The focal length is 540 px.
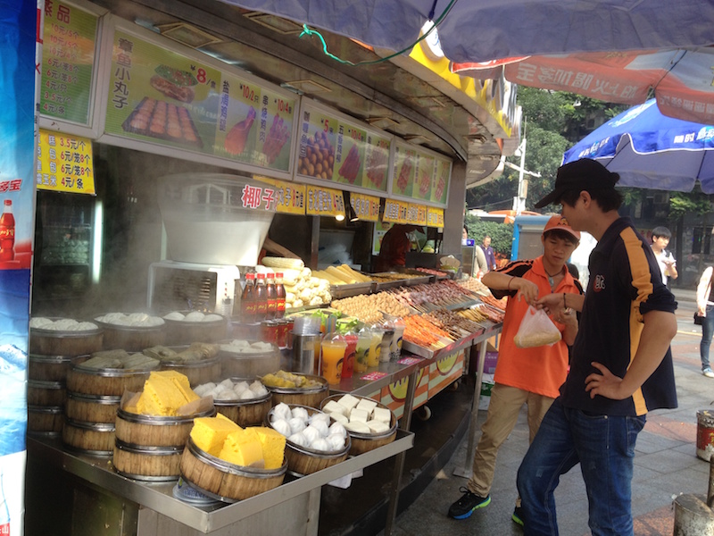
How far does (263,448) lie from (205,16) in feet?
9.49

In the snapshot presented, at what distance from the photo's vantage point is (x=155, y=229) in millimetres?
4875

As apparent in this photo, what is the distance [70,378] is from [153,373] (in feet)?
1.39

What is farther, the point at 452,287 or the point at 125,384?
the point at 452,287

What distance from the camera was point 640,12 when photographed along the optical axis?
2.52 meters

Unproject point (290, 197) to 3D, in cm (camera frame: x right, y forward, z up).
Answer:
(-64, 522, 67)

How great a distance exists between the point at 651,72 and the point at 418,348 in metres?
2.95

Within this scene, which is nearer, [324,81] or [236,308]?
[236,308]

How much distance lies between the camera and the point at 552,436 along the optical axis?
327cm

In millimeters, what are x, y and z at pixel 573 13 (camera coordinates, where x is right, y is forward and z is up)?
(1048, 2635, 1229)

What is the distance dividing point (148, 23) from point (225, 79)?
798 mm

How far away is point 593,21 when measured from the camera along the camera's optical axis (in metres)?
2.61

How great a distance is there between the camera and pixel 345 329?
4234 millimetres

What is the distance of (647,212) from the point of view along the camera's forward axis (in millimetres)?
33719

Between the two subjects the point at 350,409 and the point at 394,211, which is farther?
the point at 394,211

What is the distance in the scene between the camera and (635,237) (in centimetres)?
288

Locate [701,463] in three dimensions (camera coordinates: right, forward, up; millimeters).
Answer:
(3951, 6234, -2234)

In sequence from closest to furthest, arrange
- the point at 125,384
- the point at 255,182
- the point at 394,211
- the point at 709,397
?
the point at 125,384 < the point at 255,182 < the point at 394,211 < the point at 709,397

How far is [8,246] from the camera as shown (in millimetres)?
1908

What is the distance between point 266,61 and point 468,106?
260 cm

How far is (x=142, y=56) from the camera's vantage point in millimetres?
3586

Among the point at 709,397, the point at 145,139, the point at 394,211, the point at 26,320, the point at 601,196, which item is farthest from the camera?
the point at 709,397

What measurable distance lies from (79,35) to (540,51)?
2576mm
